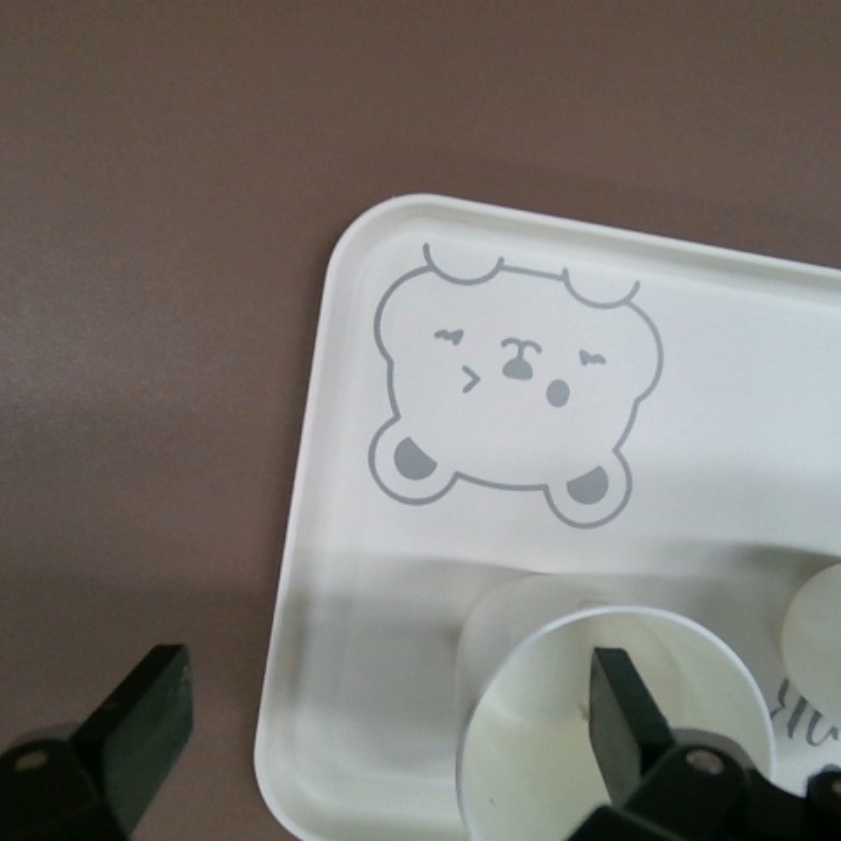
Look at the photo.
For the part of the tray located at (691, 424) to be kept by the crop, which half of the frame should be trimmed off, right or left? left
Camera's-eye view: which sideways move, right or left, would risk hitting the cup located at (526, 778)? right
